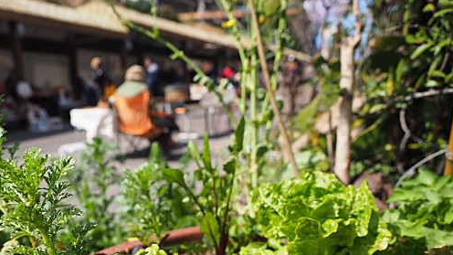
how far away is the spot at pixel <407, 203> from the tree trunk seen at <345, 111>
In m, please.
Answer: about 0.267 meters
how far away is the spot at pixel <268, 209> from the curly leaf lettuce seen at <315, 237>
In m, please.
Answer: about 0.083 meters
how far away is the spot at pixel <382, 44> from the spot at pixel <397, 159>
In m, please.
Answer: about 0.306 meters
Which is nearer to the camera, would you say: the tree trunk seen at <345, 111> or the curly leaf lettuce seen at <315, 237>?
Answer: the curly leaf lettuce
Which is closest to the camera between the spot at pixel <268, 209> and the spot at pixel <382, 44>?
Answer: the spot at pixel <268, 209>
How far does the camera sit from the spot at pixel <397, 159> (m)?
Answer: about 1.488 meters
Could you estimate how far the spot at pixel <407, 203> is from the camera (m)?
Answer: about 0.979 meters
